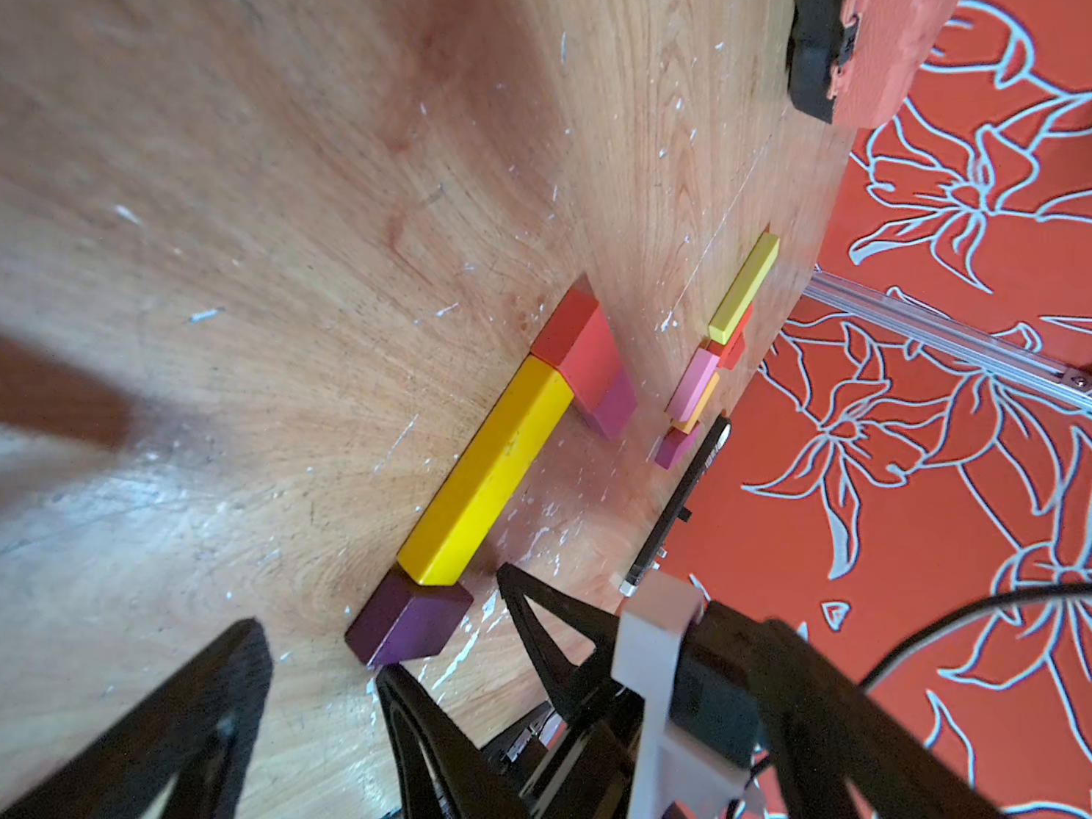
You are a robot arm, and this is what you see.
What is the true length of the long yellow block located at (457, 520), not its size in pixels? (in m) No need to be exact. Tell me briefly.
Somewhere around 0.09 metres.
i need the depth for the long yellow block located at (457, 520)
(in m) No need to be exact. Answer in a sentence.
That's 0.18 metres.
